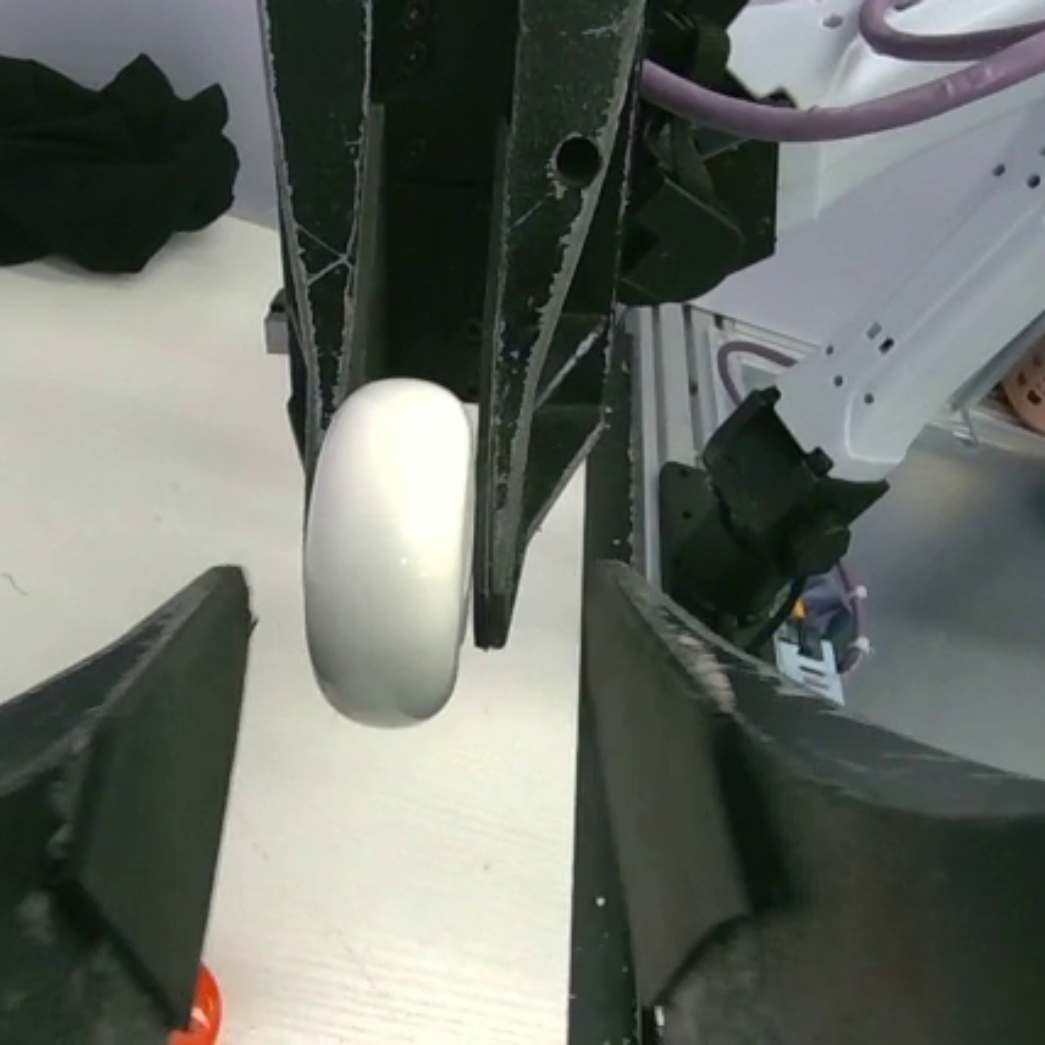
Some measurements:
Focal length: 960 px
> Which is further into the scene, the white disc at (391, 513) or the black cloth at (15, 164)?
The black cloth lies farther out.
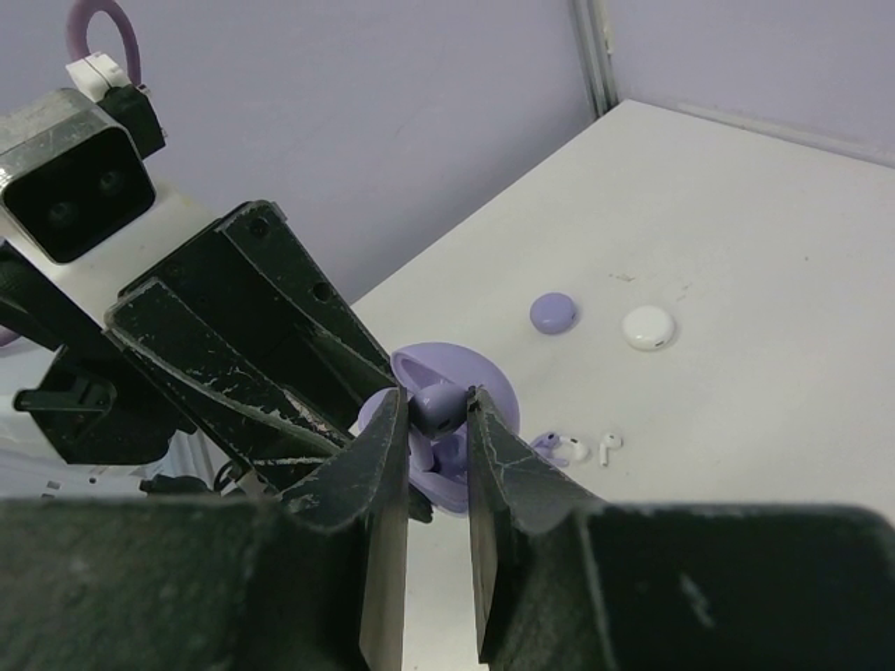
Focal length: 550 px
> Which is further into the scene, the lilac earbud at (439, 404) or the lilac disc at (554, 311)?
The lilac disc lies farther out.
